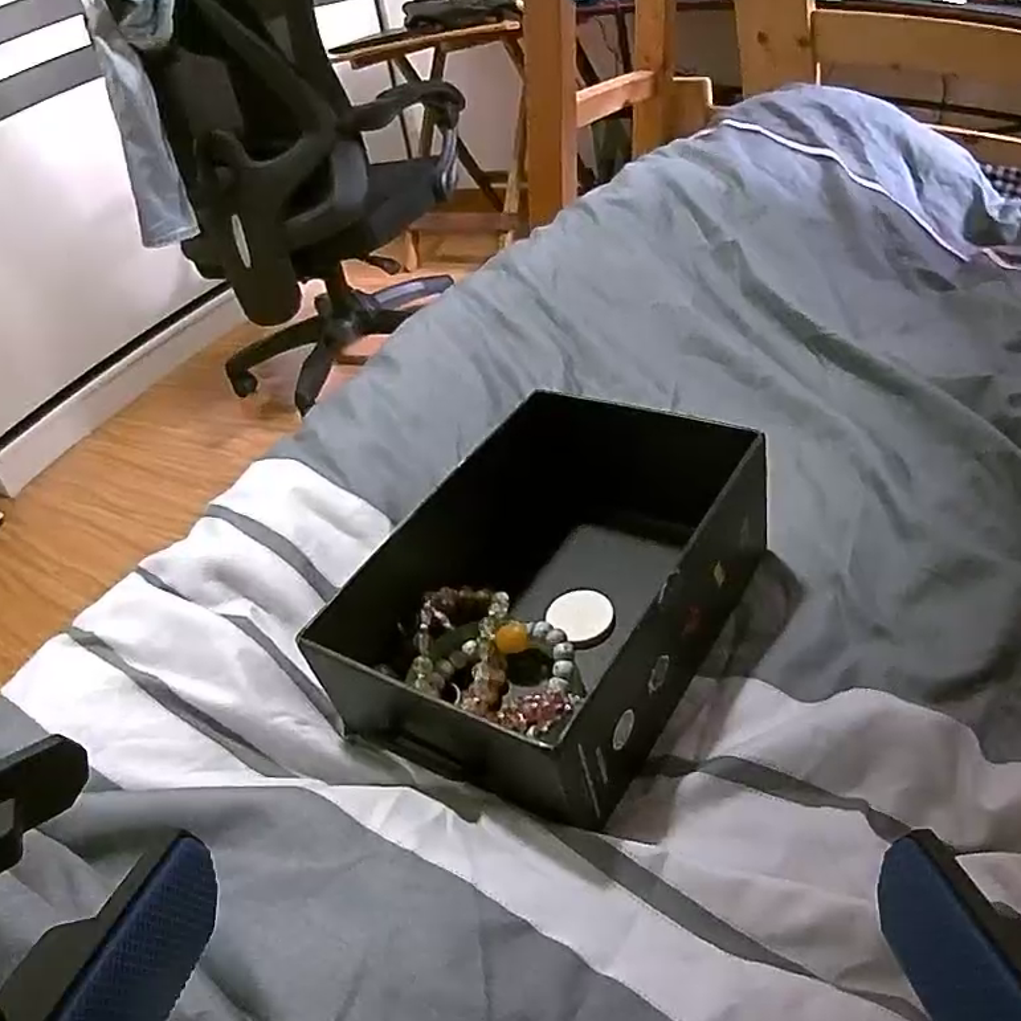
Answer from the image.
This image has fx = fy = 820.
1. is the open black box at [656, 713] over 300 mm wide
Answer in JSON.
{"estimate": false}
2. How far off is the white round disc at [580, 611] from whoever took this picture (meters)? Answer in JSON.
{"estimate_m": 0.365}
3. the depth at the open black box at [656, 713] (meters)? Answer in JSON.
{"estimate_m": 0.308}
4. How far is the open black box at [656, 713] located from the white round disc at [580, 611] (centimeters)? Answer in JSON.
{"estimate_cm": 7.4}
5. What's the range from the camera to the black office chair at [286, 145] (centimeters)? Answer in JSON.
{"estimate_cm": 128.7}
